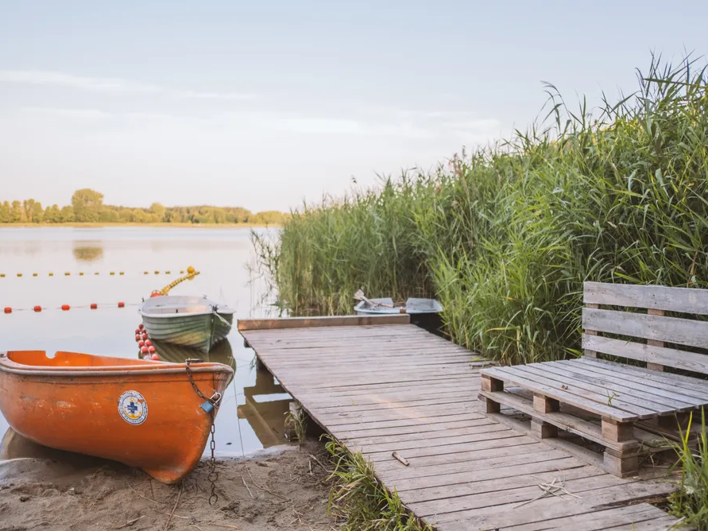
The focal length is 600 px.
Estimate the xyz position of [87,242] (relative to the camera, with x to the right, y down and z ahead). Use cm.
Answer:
(-2167, -191, 4860)

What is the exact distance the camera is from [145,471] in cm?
427

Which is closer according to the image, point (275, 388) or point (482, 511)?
point (482, 511)

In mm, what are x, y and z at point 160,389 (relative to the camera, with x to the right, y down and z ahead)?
(-1267, 808, 3913)

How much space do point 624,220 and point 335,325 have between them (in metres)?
4.28

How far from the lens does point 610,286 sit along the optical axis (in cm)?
412

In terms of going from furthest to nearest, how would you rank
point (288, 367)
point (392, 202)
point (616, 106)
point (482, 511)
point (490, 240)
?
point (392, 202) → point (490, 240) → point (288, 367) → point (616, 106) → point (482, 511)

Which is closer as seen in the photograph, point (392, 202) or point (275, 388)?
point (275, 388)

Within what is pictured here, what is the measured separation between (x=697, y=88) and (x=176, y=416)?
418cm

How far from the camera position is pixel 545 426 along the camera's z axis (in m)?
3.61

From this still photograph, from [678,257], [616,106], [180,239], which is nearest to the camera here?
[678,257]

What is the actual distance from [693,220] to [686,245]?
6.9 inches

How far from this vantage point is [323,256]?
1039 centimetres

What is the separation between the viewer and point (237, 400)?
6838 millimetres

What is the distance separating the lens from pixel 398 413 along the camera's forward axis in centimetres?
422

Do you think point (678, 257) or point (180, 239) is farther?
point (180, 239)

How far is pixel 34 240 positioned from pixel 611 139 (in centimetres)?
5184

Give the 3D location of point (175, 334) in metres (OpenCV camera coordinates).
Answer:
(-2.67, 1.03, 8.94)

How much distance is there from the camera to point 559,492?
2885 mm

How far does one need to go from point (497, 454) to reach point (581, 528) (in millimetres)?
913

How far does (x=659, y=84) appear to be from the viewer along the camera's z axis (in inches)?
171

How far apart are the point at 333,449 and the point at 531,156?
4.20m

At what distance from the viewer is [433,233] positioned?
774 centimetres
